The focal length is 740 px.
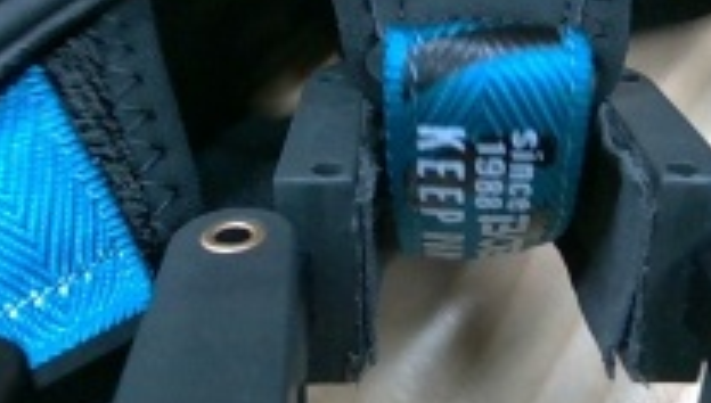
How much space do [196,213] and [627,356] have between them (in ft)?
0.180

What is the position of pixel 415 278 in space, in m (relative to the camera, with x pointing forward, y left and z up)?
(0.137, -0.011, -0.014)

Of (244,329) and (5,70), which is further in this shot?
(5,70)

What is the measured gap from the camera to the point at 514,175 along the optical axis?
90mm

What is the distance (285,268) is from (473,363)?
0.067m

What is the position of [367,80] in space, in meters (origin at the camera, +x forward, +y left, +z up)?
(0.094, -0.002, 0.016)

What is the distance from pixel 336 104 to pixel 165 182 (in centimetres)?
2.3

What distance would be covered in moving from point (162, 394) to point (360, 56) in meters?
0.052

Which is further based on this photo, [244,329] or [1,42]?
[1,42]

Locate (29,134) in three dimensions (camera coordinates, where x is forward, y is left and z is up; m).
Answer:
(0.098, 0.042, 0.009)

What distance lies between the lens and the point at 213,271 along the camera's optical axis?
0.232ft

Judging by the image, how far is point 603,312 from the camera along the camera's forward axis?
0.295 ft

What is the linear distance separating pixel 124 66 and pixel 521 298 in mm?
76

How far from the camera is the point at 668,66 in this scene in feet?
0.463

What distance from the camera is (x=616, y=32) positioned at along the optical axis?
0.091 m

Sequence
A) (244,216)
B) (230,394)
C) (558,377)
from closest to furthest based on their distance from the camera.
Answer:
(230,394) < (244,216) < (558,377)

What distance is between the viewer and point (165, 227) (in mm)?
95

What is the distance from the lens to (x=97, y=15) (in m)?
0.099

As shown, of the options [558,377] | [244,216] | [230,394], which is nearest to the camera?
[230,394]

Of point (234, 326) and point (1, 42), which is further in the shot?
point (1, 42)

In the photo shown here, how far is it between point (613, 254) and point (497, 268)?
49 mm

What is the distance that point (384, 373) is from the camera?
0.430ft

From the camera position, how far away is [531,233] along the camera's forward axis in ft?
0.313
